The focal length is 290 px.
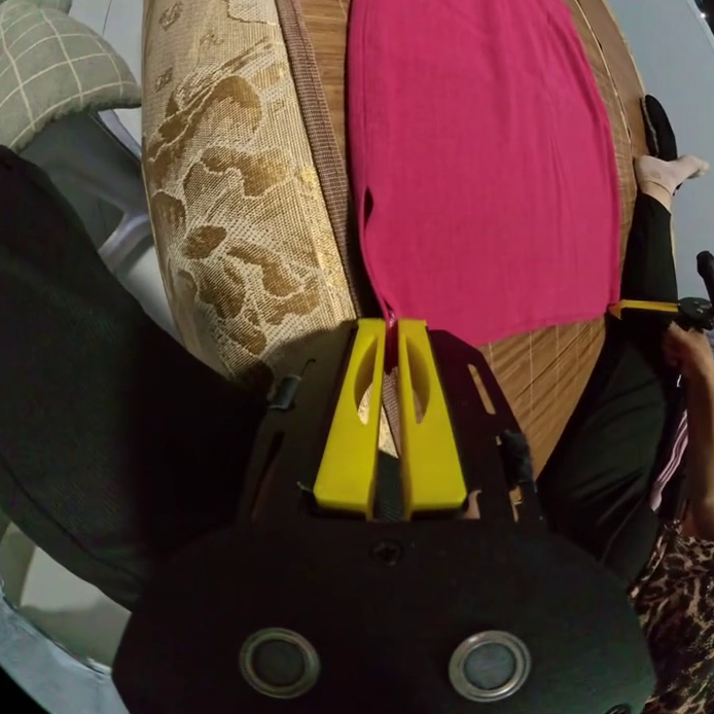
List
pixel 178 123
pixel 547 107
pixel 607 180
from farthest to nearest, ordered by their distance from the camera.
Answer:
pixel 607 180 → pixel 547 107 → pixel 178 123

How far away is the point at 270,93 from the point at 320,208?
123 mm

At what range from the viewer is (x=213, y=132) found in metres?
0.19

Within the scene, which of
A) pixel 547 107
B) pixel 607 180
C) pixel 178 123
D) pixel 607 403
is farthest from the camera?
pixel 607 403

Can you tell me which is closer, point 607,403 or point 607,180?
point 607,180

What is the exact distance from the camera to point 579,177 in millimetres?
405

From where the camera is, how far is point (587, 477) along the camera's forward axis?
54.8 cm

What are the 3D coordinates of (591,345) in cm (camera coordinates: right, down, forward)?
(58.9, -1.6, 58.3)

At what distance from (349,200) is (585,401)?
794mm

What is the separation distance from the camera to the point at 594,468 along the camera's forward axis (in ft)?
1.80

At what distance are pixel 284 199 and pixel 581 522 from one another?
0.83 metres

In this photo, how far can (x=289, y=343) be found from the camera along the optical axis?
26.8 centimetres

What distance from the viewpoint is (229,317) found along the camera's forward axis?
0.26 meters

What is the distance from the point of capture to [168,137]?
207 mm

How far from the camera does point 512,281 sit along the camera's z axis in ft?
1.21

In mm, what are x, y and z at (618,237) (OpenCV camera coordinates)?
(700, -306, 529)

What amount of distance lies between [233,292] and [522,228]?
0.40 meters

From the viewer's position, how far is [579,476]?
56.4cm

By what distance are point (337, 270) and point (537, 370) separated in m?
0.41

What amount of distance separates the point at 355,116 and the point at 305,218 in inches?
4.47

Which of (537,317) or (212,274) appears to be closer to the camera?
(212,274)

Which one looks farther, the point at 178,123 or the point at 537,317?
the point at 537,317

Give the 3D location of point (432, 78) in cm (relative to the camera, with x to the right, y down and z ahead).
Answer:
(8.1, -32.5, 23.2)
